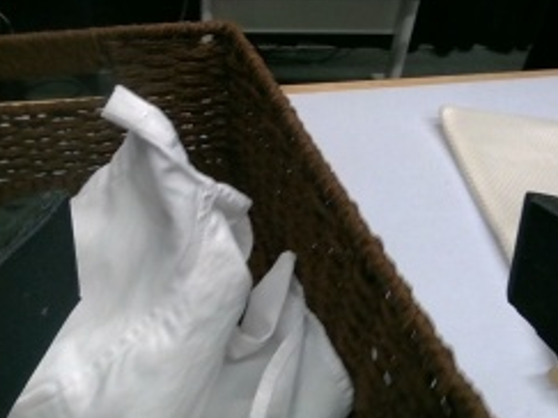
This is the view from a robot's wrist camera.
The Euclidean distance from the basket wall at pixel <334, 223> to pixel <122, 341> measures 103 millimeters.
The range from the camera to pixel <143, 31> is 337 millimeters.
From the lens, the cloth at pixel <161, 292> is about 214 millimeters away.
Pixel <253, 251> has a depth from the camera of 355 millimeters.
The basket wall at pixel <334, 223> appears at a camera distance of 224 millimeters.
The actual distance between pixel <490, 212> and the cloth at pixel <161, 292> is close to 300 millimeters.
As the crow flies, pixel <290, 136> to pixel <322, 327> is 99 millimeters.
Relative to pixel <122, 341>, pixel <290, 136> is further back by 59 millimeters.
